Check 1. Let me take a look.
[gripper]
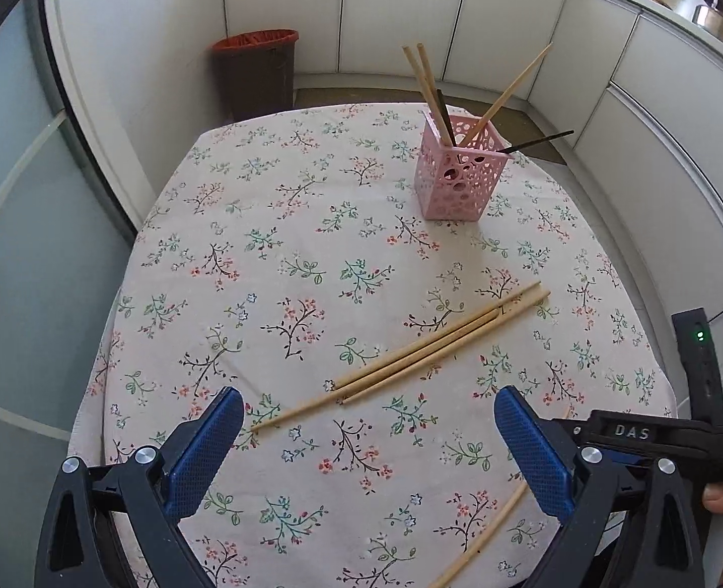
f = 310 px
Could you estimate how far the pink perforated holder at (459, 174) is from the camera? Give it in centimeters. 27.6
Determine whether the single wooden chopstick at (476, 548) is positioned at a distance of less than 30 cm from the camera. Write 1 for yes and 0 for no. 1
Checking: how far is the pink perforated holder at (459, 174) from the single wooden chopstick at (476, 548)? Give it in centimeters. 33.5
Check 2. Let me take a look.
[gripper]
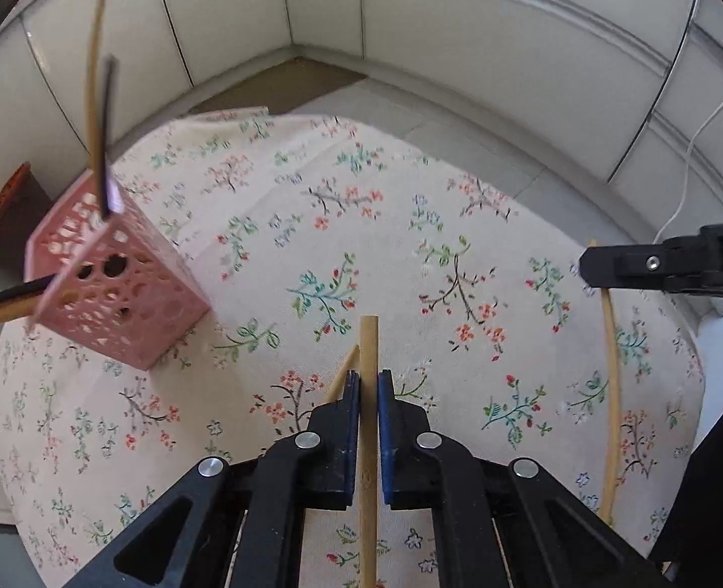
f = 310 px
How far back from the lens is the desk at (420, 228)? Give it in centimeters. 20.8
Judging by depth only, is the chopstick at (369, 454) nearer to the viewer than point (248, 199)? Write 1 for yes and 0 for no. 1
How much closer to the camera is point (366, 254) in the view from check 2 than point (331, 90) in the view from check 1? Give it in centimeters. 81.1
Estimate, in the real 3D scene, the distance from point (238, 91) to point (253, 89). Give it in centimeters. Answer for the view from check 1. 5.2
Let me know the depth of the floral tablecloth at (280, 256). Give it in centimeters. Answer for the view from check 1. 29.8
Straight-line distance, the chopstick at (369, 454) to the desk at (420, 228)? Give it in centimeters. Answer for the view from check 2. 15.0
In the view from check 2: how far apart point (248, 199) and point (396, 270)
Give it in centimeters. 13.4
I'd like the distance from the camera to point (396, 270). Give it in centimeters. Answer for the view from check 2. 19.3
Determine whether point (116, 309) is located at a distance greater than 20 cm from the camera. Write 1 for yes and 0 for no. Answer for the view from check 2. 0
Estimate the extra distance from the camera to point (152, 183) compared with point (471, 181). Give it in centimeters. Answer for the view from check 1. 23.2
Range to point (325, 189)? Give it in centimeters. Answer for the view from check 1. 35.1
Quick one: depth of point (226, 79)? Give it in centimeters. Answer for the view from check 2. 83.8
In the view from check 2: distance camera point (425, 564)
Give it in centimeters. 11.4
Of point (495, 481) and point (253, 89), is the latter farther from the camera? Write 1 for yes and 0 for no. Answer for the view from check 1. 1
